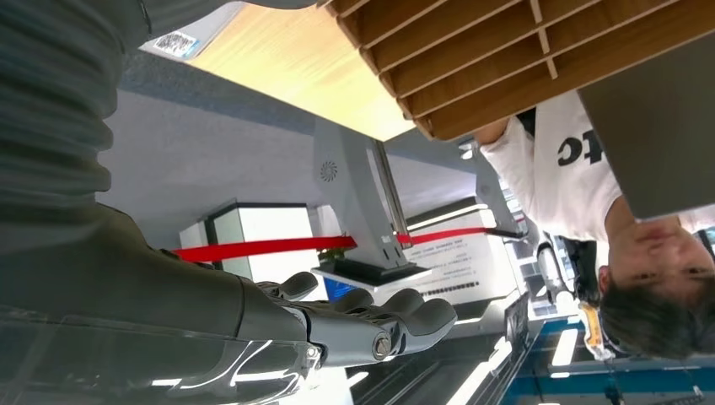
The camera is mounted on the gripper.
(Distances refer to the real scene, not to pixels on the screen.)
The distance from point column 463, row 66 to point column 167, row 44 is 21.5 cm.
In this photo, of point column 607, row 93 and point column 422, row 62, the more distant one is point column 607, row 93.
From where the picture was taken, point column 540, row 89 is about 28.1 cm away.
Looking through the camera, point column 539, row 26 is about 23.2 cm away.
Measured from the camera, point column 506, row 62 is 26.5 cm away.
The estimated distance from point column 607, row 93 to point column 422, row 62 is 17.3 cm.
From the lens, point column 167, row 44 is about 27.6 cm away.
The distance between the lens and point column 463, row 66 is 25.7 cm.
